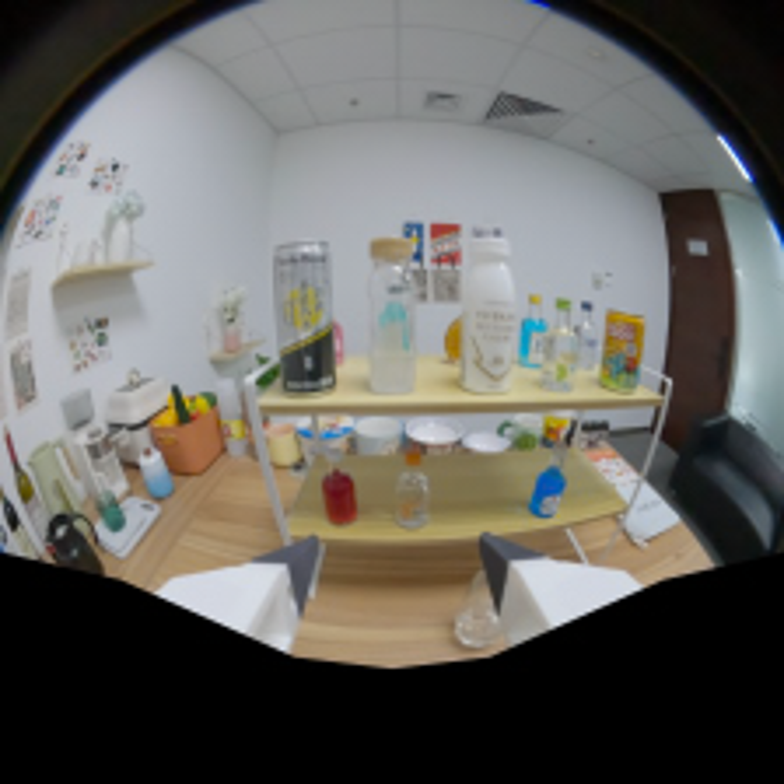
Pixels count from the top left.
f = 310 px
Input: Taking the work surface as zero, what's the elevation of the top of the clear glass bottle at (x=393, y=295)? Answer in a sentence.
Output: Its top is 46.5 cm up.
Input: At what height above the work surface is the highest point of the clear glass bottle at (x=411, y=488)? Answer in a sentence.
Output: It reaches 25.2 cm.
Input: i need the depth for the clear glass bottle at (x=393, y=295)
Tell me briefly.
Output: Depth: 25.5 cm.
